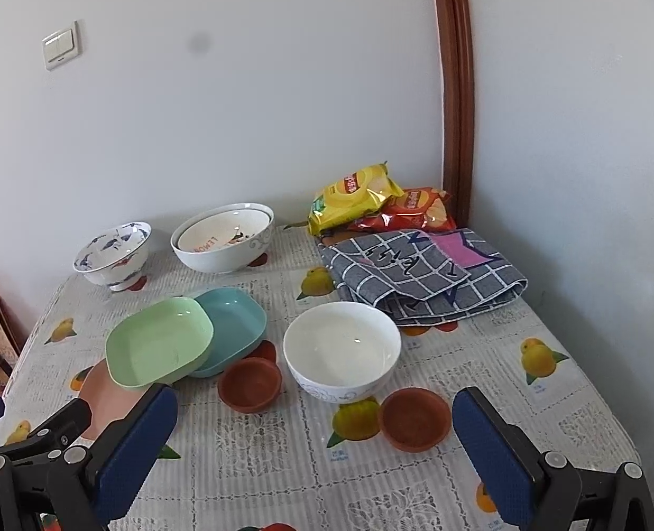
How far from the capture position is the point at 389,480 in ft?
0.827

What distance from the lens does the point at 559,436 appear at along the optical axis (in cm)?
25.2

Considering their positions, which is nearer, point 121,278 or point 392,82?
point 121,278

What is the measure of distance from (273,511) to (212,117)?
0.656 meters

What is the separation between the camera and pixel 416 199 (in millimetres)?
597

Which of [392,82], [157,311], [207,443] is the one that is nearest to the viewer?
[207,443]

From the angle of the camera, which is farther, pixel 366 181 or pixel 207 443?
pixel 366 181

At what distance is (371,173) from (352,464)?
0.486 m

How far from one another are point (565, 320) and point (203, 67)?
83.9cm

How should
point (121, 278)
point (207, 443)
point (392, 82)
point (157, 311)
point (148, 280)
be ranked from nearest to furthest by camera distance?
point (207, 443)
point (157, 311)
point (121, 278)
point (148, 280)
point (392, 82)

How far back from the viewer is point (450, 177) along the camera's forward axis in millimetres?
731

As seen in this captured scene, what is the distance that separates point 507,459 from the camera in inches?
2.61

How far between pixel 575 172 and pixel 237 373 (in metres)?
0.587

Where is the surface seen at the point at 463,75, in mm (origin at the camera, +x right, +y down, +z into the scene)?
(300, -424, 584)

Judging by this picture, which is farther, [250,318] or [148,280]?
[148,280]

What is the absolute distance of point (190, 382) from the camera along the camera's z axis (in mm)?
366

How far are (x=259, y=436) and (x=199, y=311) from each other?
0.180 m

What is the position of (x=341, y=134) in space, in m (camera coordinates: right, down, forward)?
(0.033, -0.282, 0.661)

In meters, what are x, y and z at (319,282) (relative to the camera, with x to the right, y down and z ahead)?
(-0.012, 0.027, 0.514)

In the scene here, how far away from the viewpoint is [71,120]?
0.486 metres

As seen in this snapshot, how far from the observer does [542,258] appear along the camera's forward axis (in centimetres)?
52.9

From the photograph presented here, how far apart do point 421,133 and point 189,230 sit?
553mm

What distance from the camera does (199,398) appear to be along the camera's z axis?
0.345 metres
